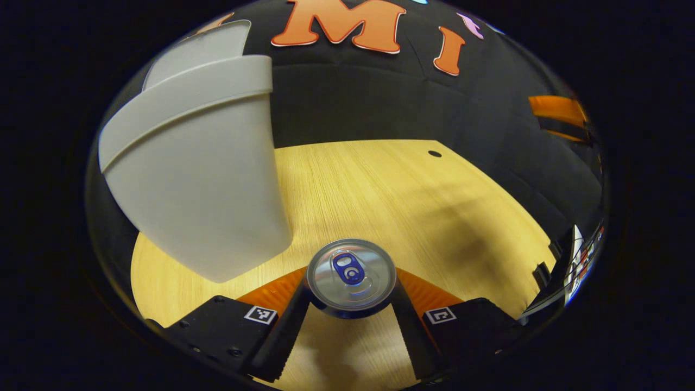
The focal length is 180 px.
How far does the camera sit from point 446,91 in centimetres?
49.2

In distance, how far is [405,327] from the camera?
7.2cm

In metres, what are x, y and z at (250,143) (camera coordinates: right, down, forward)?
(-0.096, -0.065, 0.141)

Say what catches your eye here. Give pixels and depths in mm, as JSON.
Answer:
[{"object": "pop can", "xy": [352, 271], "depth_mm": 115}]

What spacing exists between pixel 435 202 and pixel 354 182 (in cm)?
21.4

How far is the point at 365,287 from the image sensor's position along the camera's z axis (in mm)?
109

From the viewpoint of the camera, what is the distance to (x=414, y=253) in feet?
0.927

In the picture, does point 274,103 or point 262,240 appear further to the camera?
point 274,103

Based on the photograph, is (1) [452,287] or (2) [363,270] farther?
(1) [452,287]

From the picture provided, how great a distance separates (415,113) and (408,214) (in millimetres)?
501

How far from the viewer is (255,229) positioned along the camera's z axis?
209 millimetres

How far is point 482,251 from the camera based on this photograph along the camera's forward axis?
0.903 ft

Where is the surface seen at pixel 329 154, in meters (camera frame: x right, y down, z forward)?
(-0.062, -0.175, 0.548)

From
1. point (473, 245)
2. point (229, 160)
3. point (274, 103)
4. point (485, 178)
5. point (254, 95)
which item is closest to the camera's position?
point (254, 95)

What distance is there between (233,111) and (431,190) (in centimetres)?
45.5

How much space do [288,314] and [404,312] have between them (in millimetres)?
68

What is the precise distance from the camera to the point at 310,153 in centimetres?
54.5

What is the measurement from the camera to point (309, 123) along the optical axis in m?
0.514
